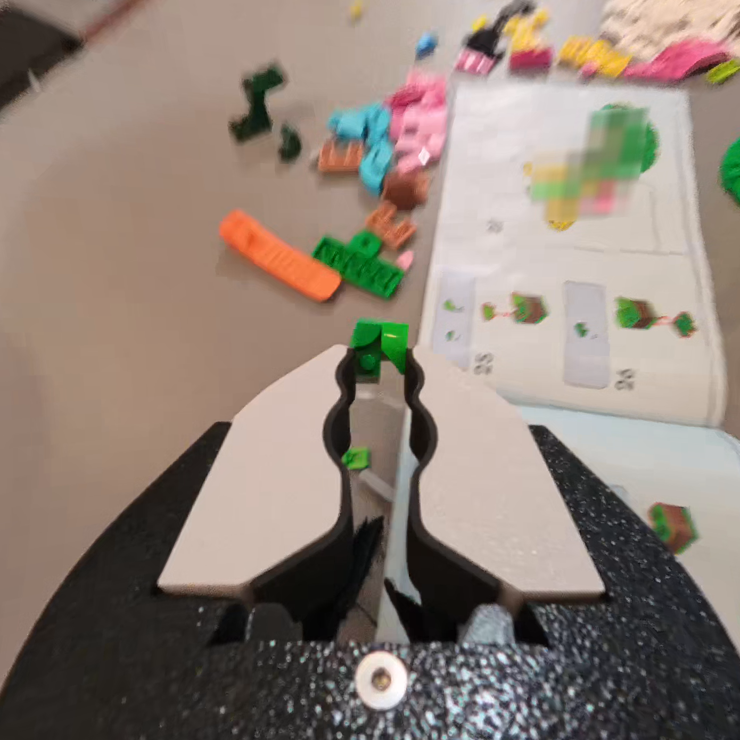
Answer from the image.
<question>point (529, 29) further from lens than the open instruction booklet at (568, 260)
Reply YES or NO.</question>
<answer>YES</answer>
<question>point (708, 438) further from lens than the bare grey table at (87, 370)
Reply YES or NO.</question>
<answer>NO</answer>
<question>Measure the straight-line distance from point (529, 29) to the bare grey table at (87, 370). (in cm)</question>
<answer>Roughly 32.5 cm.</answer>
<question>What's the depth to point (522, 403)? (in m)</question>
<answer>Somewhere near 0.185 m.</answer>
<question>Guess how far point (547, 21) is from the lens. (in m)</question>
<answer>About 0.280 m.</answer>
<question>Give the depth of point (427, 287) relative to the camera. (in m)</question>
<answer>0.210 m, roughly.</answer>
